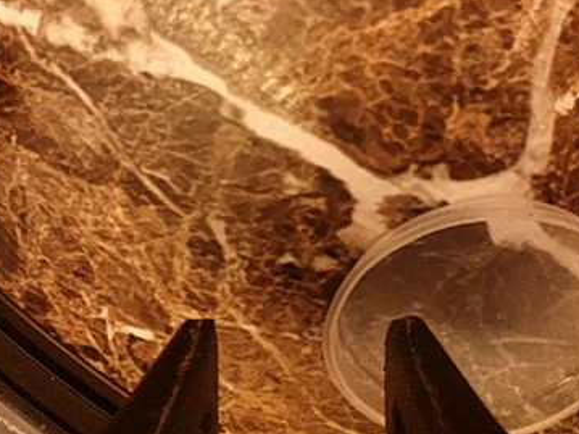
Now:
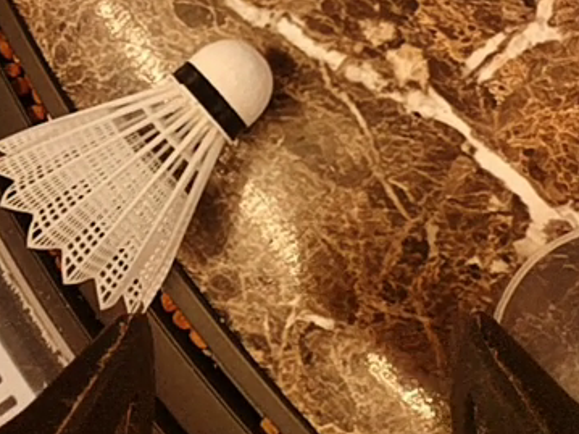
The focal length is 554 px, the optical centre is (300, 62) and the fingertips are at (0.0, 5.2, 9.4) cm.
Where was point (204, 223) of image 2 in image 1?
out of view
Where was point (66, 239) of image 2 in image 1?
out of view
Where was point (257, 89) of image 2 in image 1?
out of view
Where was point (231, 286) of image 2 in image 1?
[41, 301]
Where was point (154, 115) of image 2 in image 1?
out of view
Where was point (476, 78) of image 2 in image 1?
[214, 2]
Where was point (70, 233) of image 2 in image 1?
out of view
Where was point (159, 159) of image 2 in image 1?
out of view
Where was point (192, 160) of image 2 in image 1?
out of view
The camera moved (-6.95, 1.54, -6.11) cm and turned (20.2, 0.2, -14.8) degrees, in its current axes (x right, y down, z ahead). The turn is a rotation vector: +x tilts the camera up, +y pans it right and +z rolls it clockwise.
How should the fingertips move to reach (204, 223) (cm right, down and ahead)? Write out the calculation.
Match in image 1: out of view, so can't triangulate
Depth ~ 17.0 cm
Right of the camera ~ -3.1 cm
Down from the camera ~ 5.1 cm
Offset = (right, down, depth) - fingertips = (-3.1, 5.1, 17.0) - (0.0, 5.2, 9.4) = (-3.1, -0.1, 7.6) cm
Between the fingers? no
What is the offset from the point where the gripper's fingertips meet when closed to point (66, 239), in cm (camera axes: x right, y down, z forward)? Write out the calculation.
Match in image 1: out of view, so can't triangulate
Depth ~ 12.4 cm
Right of the camera ~ -5.8 cm
Down from the camera ~ 4.4 cm
Offset = (right, down, depth) - fingertips = (-5.8, 4.4, 12.4) - (0.0, 5.2, 9.4) = (-5.8, -0.8, 3.0) cm
Between the fingers? no
